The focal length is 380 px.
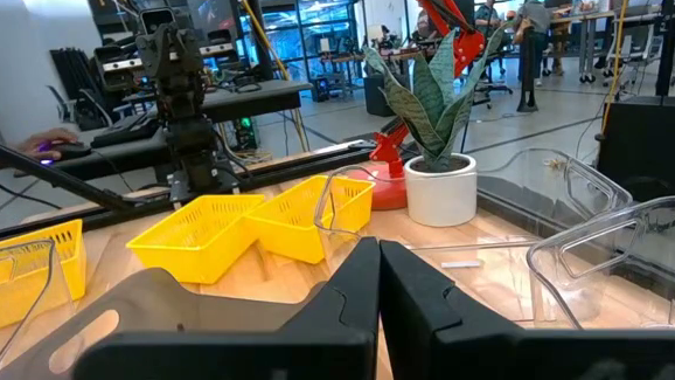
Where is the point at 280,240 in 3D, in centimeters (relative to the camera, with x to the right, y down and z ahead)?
(-7.0, 6.2, 47.2)

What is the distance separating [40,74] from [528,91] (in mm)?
5994

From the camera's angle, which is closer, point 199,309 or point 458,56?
point 199,309

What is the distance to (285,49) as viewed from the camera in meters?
5.32

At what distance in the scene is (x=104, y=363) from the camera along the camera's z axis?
0.116ft

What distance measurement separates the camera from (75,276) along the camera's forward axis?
1.480 ft

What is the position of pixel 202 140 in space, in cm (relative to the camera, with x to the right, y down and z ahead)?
(-24.6, -9.0, 69.2)

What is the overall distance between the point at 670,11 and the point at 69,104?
5.97 metres

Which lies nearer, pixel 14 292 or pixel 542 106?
pixel 14 292

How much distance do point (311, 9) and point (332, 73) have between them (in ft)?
2.95

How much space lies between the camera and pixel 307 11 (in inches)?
205.88

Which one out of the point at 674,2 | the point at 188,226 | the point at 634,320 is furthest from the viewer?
the point at 674,2

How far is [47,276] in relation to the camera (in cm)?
42.3

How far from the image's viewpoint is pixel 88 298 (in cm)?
46.0

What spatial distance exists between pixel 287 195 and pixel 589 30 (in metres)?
5.54

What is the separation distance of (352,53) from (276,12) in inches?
46.84

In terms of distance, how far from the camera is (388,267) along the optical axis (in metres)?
0.09

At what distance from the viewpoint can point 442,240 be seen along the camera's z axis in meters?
0.47

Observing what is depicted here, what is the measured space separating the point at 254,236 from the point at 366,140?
447mm

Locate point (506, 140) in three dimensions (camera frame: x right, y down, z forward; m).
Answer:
(1.578, -0.459, 3.484)

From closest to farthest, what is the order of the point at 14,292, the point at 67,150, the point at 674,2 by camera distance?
the point at 14,292, the point at 67,150, the point at 674,2

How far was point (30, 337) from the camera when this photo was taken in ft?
1.33

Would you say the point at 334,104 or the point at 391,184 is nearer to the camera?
the point at 391,184
